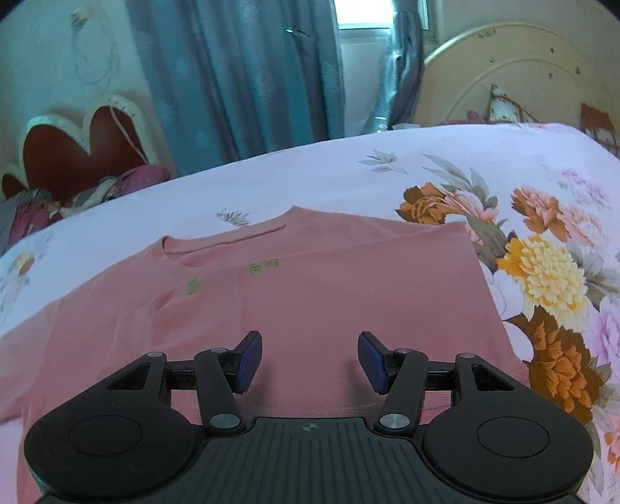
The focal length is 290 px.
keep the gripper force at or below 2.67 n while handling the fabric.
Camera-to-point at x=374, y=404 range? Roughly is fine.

~18 cm.

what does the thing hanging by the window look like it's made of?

some kind of fabric

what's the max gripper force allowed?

2.67 n

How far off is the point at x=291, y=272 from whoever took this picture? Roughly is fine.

~28 cm.

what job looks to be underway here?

it looks like a piece of clothing is being folded on a bed.

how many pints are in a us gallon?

there are 8 pints in a us gallon.

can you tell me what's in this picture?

a pink garment is spread out on a bed with a floral sheet, with a black two-fingered gripper in front and blue curtains and headboards behind.

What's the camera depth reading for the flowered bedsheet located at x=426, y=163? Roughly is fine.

~39 cm.

